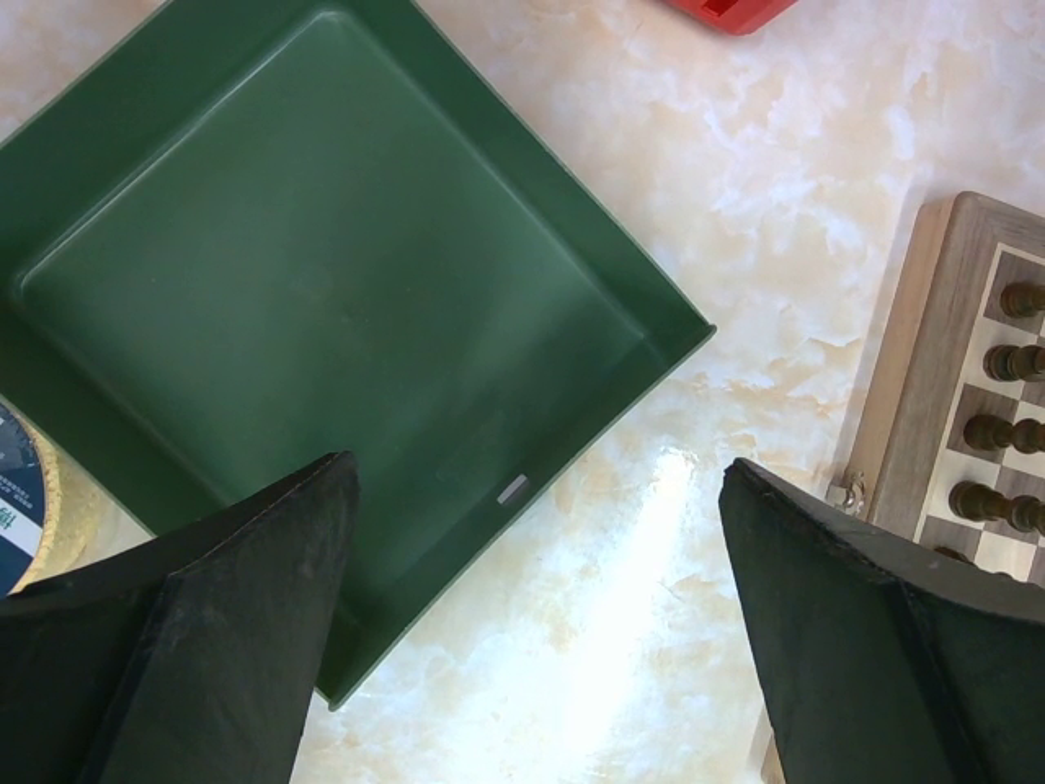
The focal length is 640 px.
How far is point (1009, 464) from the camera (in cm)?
28.7
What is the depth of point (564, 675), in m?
0.285
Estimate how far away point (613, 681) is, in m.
0.289
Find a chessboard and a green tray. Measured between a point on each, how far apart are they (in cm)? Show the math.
Chessboard: pixel (973, 249), depth ≈ 28.0 cm
Green tray: pixel (288, 244), depth ≈ 25.9 cm
Offset in the image plane ≈ 29.6 cm
Depth offset = 28.0 − 25.9 = 2.1 cm
Distance = √(offset in the image plane² + depth offset²) = √(29.6² + 2.1²) = 29.7 cm
